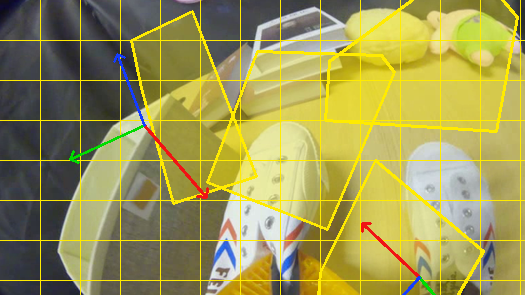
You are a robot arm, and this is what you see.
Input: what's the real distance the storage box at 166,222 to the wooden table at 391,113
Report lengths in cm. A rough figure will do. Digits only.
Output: 32
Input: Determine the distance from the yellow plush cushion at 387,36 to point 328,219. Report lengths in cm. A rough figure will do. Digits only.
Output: 34
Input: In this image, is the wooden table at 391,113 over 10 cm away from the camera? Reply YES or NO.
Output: YES
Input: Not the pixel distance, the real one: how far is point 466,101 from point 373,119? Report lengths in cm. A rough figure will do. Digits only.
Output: 15
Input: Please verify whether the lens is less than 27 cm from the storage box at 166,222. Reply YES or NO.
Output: YES
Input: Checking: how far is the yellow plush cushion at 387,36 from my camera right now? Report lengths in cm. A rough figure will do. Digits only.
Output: 28
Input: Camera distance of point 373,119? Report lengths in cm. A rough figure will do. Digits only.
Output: 29
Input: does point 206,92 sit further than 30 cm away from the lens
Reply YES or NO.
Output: YES
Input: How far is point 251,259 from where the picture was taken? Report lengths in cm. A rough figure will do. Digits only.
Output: 13
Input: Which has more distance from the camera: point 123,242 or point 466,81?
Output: point 466,81
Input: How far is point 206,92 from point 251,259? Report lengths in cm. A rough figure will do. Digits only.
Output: 44
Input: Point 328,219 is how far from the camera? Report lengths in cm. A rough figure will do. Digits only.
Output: 23
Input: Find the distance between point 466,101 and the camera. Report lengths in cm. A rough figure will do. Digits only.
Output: 22
